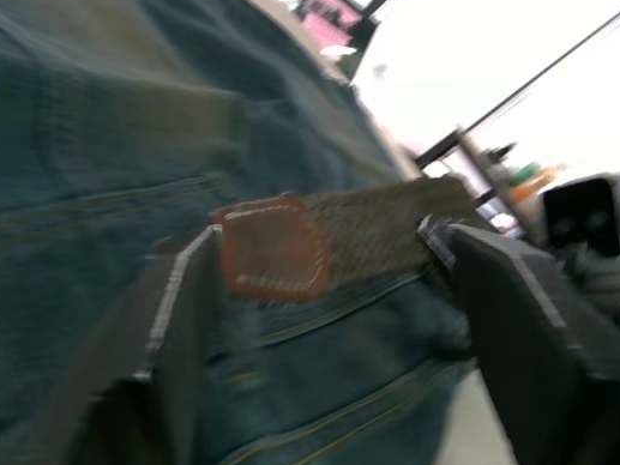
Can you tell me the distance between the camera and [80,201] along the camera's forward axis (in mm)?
150

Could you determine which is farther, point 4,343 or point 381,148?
point 381,148

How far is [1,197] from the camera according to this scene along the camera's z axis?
12.8 cm

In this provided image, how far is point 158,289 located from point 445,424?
232 mm

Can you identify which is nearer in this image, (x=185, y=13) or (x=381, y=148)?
(x=185, y=13)

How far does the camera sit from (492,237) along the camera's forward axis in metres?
0.089

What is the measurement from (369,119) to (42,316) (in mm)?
565

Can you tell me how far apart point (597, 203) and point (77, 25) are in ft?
0.858

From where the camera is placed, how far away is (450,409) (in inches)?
10.72

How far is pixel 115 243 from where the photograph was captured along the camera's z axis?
15.2cm

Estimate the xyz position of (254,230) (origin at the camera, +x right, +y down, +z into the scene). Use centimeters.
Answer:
(-1.5, -0.1, 12.5)

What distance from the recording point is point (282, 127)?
0.310m

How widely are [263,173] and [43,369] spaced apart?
175mm

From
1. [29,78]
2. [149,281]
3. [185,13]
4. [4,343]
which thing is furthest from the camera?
[185,13]

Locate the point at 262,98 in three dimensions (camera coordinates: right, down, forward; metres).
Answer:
(-0.033, -0.091, 0.314)

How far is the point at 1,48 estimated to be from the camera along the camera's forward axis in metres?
0.162

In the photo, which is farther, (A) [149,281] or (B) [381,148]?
(B) [381,148]

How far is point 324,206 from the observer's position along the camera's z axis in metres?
0.157

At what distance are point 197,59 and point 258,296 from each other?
216 mm

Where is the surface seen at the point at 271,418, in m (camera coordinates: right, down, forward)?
(-0.013, 0.062, 0.159)

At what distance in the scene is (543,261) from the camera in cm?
7.7

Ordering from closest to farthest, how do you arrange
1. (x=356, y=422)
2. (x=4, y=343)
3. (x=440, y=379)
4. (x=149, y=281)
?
(x=149, y=281), (x=4, y=343), (x=356, y=422), (x=440, y=379)

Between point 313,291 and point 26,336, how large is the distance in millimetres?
70
